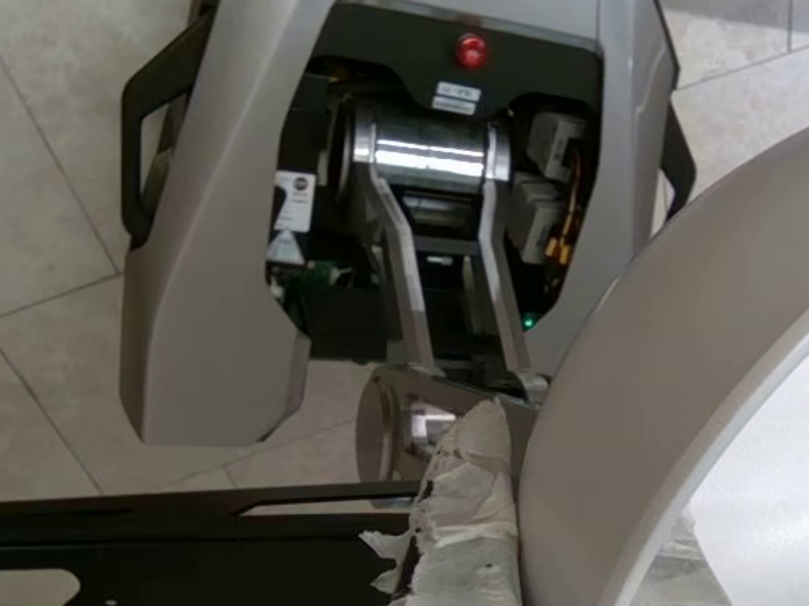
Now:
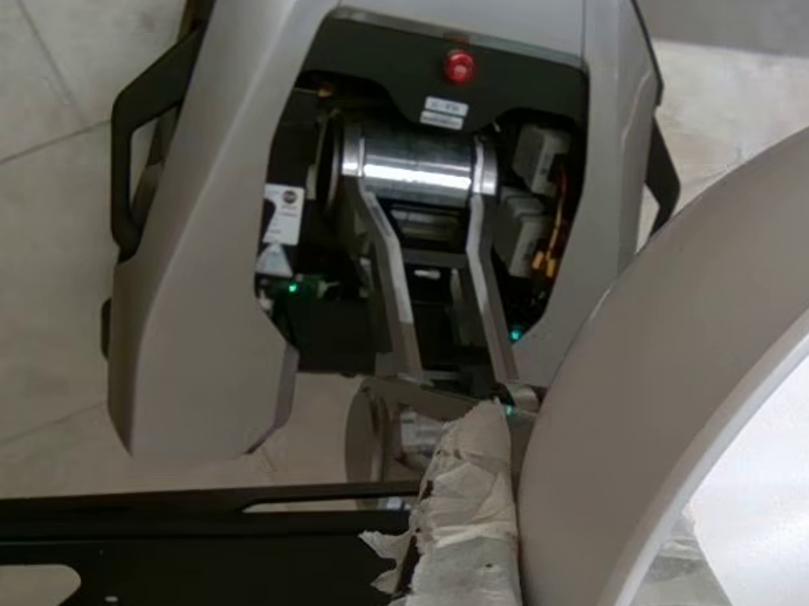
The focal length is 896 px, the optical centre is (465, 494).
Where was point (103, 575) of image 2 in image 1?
on the gripper
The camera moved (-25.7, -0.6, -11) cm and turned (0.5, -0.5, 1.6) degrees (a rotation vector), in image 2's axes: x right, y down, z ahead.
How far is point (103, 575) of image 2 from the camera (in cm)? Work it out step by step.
Same point in image 1: it moves with the camera, so can't triangulate
Estimated depth ≈ 25.5 cm
